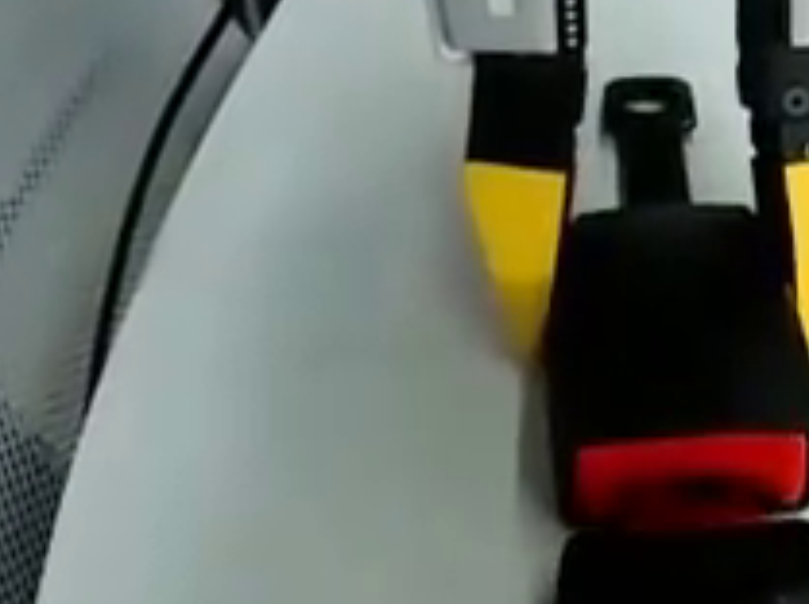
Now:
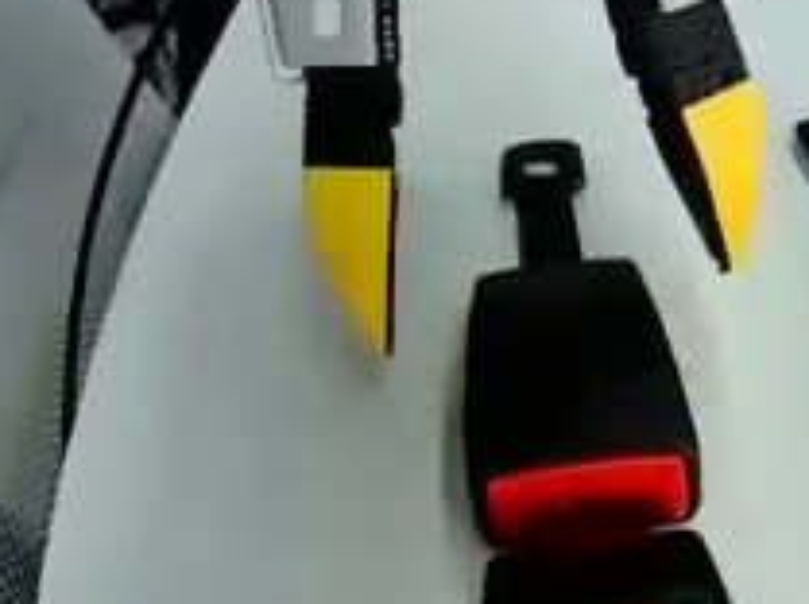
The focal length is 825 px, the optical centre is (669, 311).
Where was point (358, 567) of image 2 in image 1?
[414, 537]
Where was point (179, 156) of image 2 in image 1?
[253, 80]
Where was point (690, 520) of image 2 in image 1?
[808, 509]
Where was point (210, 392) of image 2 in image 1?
[266, 330]
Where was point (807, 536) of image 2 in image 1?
out of view
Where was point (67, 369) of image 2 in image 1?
[113, 298]
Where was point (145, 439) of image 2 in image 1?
[188, 377]
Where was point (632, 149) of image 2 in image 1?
hidden
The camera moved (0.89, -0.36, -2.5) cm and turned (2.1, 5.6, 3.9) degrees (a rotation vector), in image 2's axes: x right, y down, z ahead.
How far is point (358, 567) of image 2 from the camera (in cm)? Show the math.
Same point in image 1: (414, 537)
Lens distortion: too large to triangulate
Depth by eye ≈ 17.7 cm
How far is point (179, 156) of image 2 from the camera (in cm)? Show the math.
Same point in image 1: (253, 80)
Lens distortion: too large to triangulate
Depth by eye ≈ 29.2 cm
